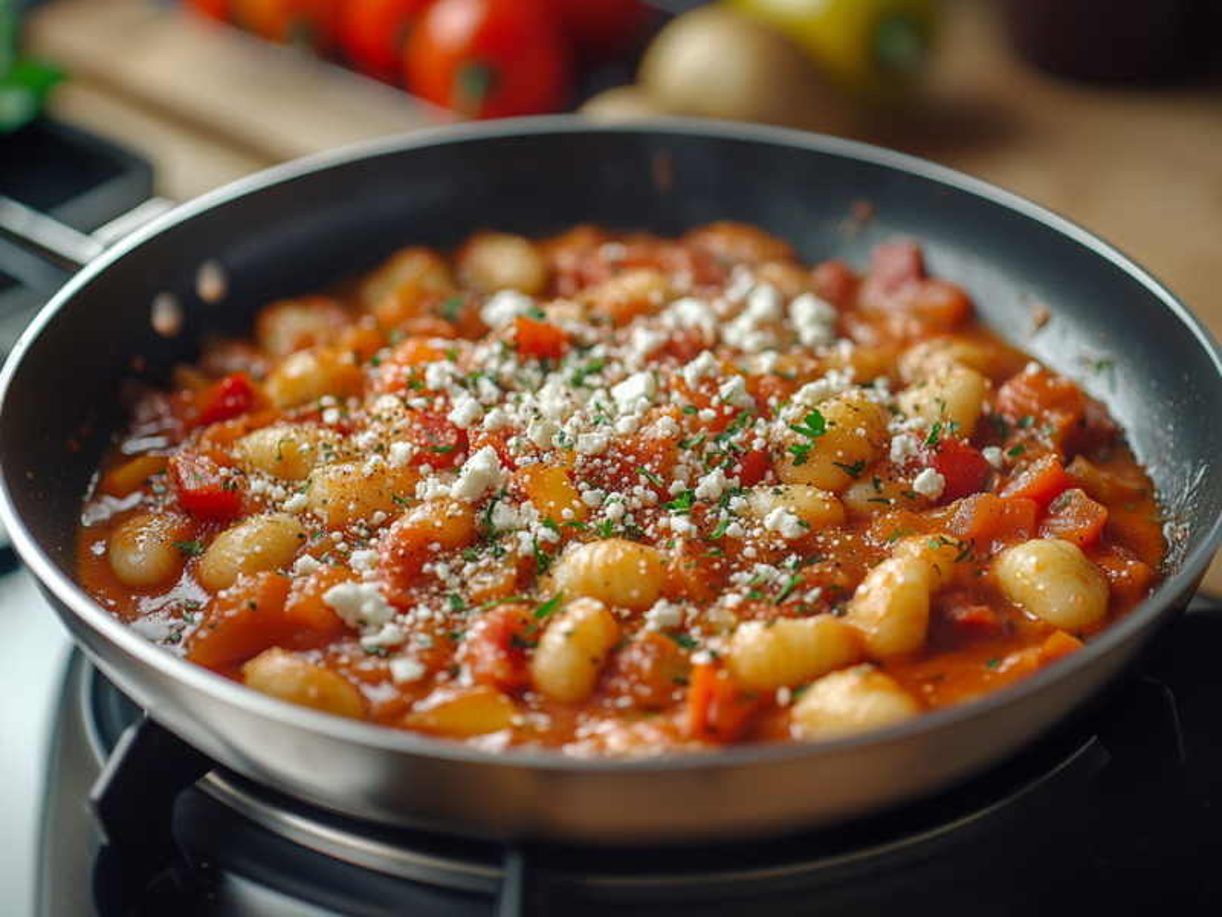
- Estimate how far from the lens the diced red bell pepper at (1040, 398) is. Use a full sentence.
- The camera is separated from the diced red bell pepper at (1040, 398) by 39.8 centimetres.
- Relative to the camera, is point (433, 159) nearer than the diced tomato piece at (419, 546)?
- no
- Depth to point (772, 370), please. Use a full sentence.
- The distance from the camera to point (772, 370) is 39.9 centimetres.
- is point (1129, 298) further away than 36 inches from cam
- no
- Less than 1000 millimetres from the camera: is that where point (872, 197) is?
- yes
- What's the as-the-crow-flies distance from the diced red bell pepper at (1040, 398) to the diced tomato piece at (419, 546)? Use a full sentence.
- The actual distance between the diced red bell pepper at (1040, 398) and the diced tomato piece at (419, 546) is close to 15.3 centimetres.
